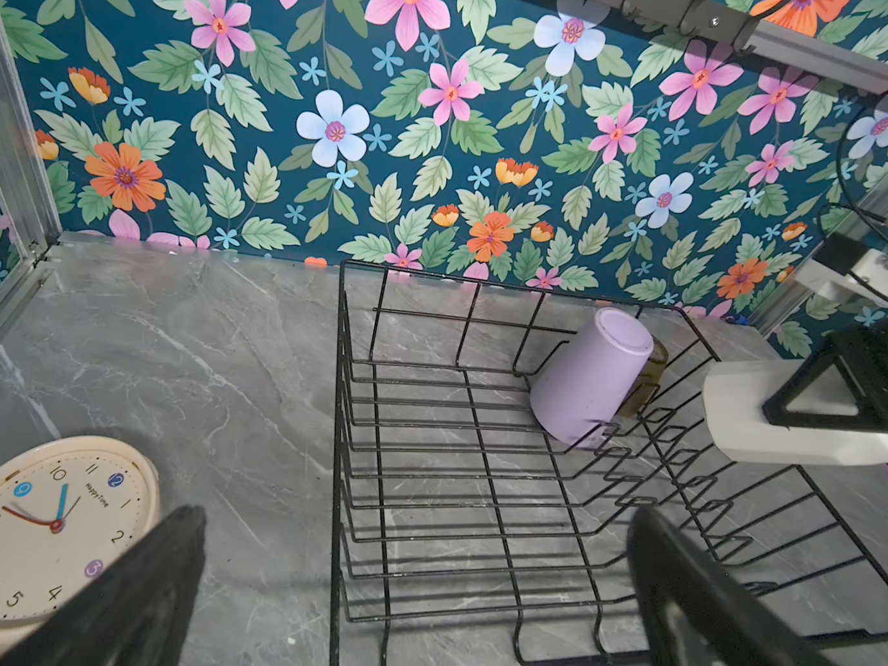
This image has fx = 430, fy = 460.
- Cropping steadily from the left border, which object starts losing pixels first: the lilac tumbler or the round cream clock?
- the round cream clock
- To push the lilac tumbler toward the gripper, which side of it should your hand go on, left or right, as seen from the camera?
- right
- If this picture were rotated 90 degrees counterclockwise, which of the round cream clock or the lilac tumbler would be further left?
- the lilac tumbler
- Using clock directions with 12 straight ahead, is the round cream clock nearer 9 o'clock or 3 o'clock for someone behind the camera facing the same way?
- 9 o'clock
